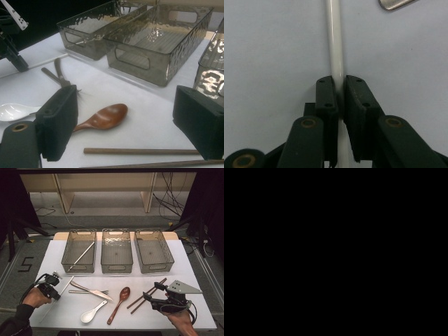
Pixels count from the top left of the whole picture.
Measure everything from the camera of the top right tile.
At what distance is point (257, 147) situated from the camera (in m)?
0.111

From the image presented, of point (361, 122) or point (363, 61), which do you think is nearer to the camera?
point (361, 122)

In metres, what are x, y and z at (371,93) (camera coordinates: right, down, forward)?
(0.015, 0.004, 0.082)

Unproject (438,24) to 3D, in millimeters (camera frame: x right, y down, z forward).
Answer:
(56, -33, 109)

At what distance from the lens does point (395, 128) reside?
0.217 feet

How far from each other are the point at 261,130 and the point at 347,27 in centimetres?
7.6

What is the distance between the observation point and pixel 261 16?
9.8 centimetres

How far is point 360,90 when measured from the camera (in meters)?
0.083

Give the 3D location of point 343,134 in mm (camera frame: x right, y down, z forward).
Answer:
(4, 26, 101)

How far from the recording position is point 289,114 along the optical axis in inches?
4.30

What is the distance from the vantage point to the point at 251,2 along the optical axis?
96mm

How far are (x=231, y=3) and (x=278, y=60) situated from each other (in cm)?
3.7

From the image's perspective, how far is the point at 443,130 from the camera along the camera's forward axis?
12.1cm

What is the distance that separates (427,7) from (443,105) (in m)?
0.056

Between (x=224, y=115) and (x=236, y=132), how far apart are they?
0.038 feet

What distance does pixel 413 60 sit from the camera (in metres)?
0.111

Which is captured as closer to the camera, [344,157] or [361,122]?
[361,122]

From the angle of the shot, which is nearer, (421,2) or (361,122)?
(361,122)

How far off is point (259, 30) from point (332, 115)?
0.062m

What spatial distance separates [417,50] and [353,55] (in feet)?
0.118

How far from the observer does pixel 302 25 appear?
0.101m
